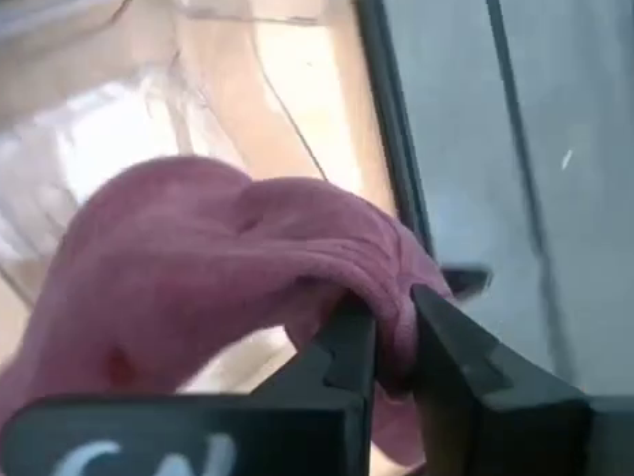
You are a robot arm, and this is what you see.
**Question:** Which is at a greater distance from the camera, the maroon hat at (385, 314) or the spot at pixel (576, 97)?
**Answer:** the spot at pixel (576, 97)

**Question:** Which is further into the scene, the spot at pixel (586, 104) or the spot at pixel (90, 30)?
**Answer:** the spot at pixel (586, 104)

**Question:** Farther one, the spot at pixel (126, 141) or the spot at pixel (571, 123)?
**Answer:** the spot at pixel (571, 123)

